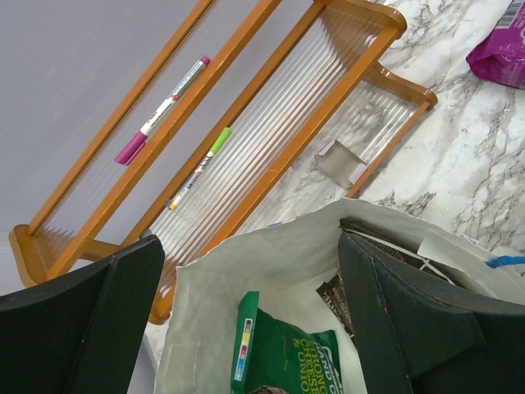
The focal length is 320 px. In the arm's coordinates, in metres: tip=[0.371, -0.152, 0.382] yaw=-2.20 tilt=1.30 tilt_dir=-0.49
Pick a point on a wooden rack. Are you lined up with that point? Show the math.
Wooden rack: pixel (359, 29)
Where the gripper would land if it went straight down: (376, 303)
Offset right in the image ≈ 0.048 m (measured in the arm's xy plane; from this camera angle, the point appears left of the landing spot)
Offset up in the image ≈ 0.340 m
Image right, in the arm's axes = (cos(yaw), sin(yaw)) = (cos(-2.20), sin(-2.20)) = (-0.589, -0.808)
Image up, in the arm's axes = (-sin(yaw), cos(yaw)) = (0.808, -0.589)
Move = offset right * image right + offset up * image up = 0.048 * (-0.589, -0.808) + 0.340 * (0.808, -0.589) = (0.246, -0.239) m
New position = tip + move = (0.371, -0.152) + (0.246, -0.239) = (0.617, -0.391) m
Length of the move = sqrt(0.246^2 + (-0.239)^2) = 0.343 m
Lined up (within 0.02 m)? 0.343 >= 0.02, so no
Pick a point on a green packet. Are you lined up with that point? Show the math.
Green packet: pixel (280, 359)
Where the gripper would land if it went straight down: (376, 303)
Offset right in the image ≈ -0.093 m
Offset up in the image ≈ -0.065 m
Image right, in the arm's axes = (cos(yaw), sin(yaw)) = (cos(-2.20), sin(-2.20)) = (-0.589, -0.808)
Image up, in the arm's axes = (-sin(yaw), cos(yaw)) = (0.808, -0.589)
Move = offset right * image right + offset up * image up = -0.093 * (-0.589, -0.808) + (-0.065) * (0.808, -0.589) = (0.002, 0.113) m
New position = tip + move = (0.371, -0.152) + (0.002, 0.113) = (0.373, -0.039) m
Length of the move = sqrt(0.002^2 + 0.113^2) = 0.113 m
Lined up (within 0.02 m)? 0.113 >= 0.02, so no
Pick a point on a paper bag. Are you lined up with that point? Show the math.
Paper bag: pixel (283, 262)
Where the gripper would land if it went straight down: (376, 303)
Offset right in the image ≈ -0.069 m
Offset up in the image ≈ 0.035 m
Image right, in the arm's axes = (cos(yaw), sin(yaw)) = (cos(-2.20), sin(-2.20)) = (-0.589, -0.808)
Image up, in the arm's axes = (-sin(yaw), cos(yaw)) = (0.808, -0.589)
Move = offset right * image right + offset up * image up = -0.069 * (-0.589, -0.808) + 0.035 * (0.808, -0.589) = (0.069, 0.035) m
New position = tip + move = (0.371, -0.152) + (0.069, 0.035) = (0.440, -0.117) m
Length of the move = sqrt(0.069^2 + 0.035^2) = 0.077 m
Lined up (within 0.02 m)? 0.077 >= 0.02, so no
